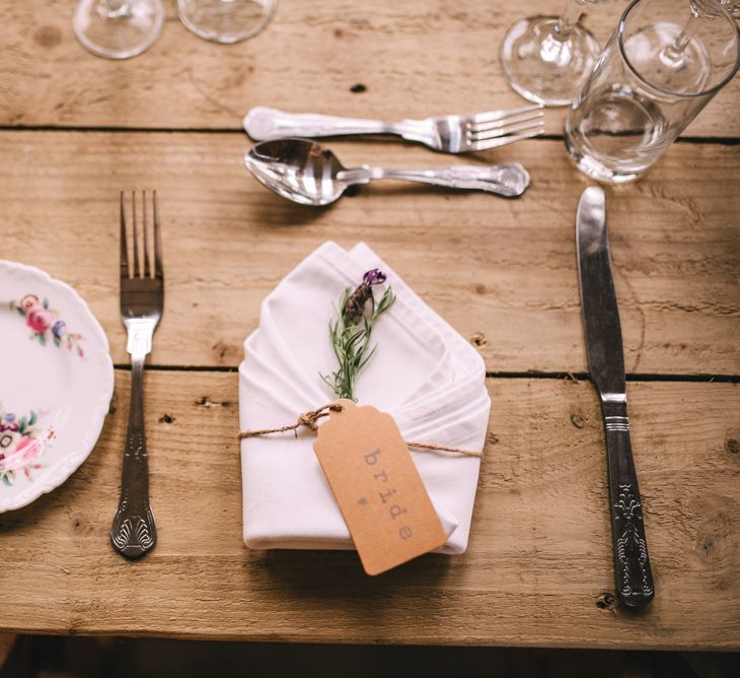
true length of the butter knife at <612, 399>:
24.4 cm
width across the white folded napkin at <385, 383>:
14.0 cm
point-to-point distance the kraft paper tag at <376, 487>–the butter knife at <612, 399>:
15.4 cm
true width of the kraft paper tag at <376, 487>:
4.5 cm
